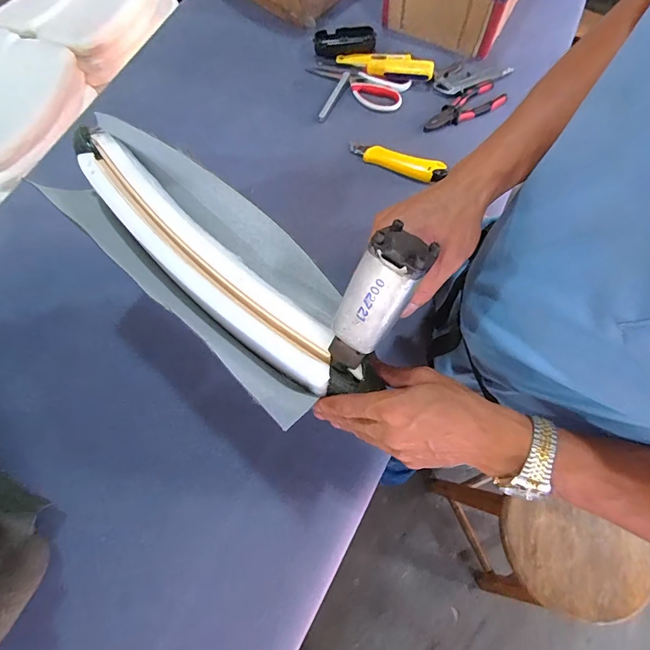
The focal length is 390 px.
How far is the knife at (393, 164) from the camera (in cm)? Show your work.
Edge pixels: (350, 150), (446, 175)
Physical span across the line of sight ≈ 16.2 cm
Apparent span = √((446 − 350)² + (175 − 150)²) = 99 px
Distance from the camera = focal length × physical span ÷ apparent span = 390 × 16.2 ÷ 99 = 63.8 cm
